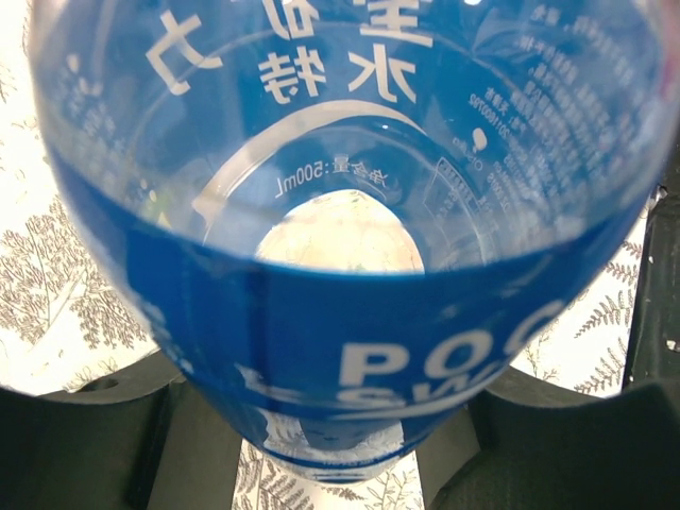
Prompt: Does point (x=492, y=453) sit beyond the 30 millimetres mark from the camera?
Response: yes

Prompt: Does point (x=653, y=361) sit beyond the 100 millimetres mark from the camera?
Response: yes

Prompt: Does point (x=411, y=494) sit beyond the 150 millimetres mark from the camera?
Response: yes

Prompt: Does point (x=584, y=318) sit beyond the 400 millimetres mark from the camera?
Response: no

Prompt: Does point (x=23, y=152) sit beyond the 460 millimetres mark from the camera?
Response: no

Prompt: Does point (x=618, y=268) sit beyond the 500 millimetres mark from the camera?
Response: no

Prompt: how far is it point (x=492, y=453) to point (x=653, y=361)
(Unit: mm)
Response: 244

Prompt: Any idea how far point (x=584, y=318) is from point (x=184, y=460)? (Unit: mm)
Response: 238

